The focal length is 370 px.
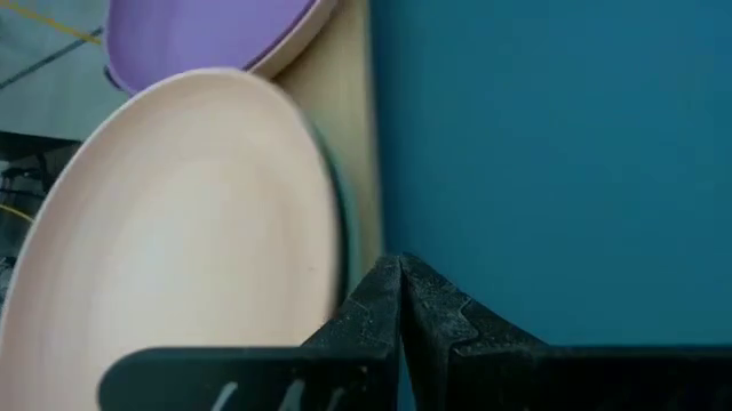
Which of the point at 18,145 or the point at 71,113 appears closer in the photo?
the point at 18,145

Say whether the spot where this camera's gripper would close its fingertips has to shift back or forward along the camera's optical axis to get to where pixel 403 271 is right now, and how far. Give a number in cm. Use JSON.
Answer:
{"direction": "back", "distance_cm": 1.8}

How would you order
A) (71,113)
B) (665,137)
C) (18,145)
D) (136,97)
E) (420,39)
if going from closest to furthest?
(665,137), (136,97), (420,39), (18,145), (71,113)

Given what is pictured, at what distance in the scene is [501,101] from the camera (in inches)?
7.97

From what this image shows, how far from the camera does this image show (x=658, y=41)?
0.176m

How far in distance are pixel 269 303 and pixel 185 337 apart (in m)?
0.050

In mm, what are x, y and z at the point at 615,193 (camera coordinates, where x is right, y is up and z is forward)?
(111, 7, 165)

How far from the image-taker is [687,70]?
0.167 m

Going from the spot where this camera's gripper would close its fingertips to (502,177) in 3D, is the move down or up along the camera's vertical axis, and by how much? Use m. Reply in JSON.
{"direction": "up", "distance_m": 0.035}

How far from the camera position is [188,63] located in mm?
246

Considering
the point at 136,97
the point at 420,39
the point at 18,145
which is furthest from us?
the point at 18,145

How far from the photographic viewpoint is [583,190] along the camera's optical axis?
0.171 meters

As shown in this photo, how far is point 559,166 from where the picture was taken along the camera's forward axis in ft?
0.586

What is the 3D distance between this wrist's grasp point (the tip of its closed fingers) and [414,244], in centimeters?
9.1

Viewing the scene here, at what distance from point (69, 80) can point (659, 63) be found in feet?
10.636

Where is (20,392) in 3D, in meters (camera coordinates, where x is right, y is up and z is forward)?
(-0.161, -0.084, 0.169)

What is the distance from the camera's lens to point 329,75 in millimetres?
204

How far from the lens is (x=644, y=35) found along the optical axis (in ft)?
0.589

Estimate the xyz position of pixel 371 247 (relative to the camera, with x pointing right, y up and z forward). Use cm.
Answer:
(0.1, -1.7, 16.4)

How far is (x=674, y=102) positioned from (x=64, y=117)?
304.0 centimetres

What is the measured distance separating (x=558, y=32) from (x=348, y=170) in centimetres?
13.9

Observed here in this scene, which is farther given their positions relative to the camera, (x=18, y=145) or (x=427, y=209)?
(x=18, y=145)

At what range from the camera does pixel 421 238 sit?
199 millimetres

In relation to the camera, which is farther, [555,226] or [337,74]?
[337,74]

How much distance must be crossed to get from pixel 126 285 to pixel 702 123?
0.285m

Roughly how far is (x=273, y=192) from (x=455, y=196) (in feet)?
0.309

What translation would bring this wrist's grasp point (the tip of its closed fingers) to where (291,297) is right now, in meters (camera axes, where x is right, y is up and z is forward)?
(-0.042, -0.017, 0.040)
